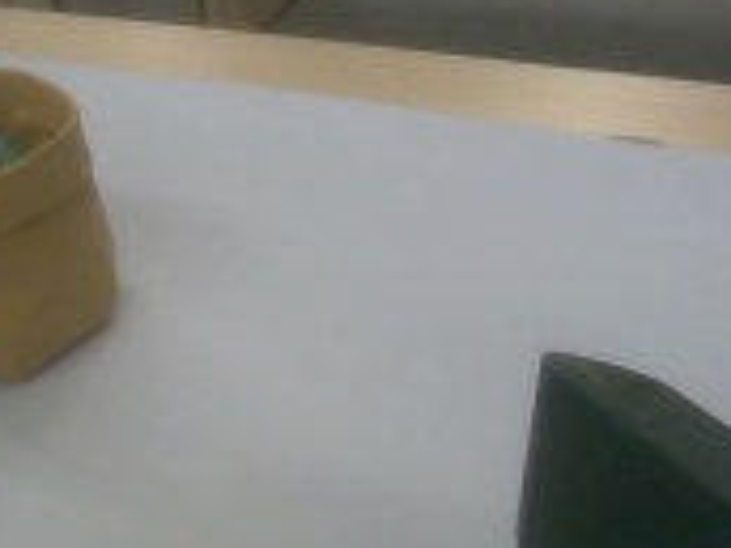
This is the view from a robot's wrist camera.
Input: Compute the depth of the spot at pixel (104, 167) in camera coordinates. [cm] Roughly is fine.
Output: 39 cm
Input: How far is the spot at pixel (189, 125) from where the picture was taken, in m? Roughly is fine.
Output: 0.42 m
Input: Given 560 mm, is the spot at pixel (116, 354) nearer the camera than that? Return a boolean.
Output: true
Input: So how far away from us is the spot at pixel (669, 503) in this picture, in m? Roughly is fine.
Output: 0.08 m
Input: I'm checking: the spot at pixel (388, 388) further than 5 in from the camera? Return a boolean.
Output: true
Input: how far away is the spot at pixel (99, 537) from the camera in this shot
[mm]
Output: 239 mm
